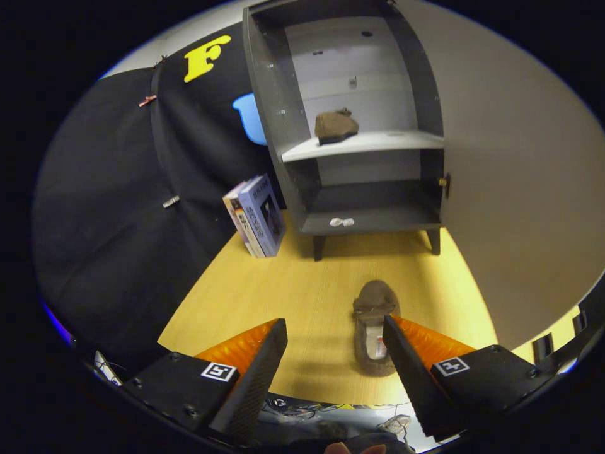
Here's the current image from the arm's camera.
Say the depth of the light wooden tabletop at x=278, y=290.
Answer: roughly 0.508 meters
The surface at x=490, y=253 is it farther from camera than the surface at x=320, y=354?
Answer: no
Please determine whether the surface at x=186, y=258 is closer to the camera than the surface at x=276, y=108.
Answer: no
